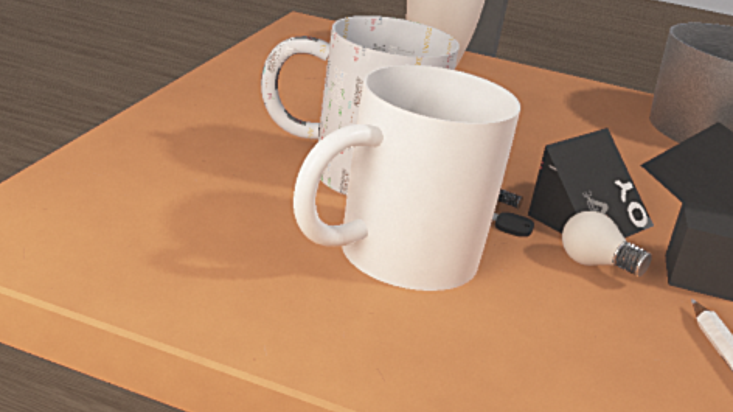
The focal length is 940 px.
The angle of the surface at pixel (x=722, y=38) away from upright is 2 degrees.
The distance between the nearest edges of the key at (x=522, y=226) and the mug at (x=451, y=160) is 2.6 cm.
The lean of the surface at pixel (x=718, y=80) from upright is 2 degrees.
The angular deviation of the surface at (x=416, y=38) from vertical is 1 degree.
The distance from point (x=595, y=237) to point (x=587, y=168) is 6.8 cm.
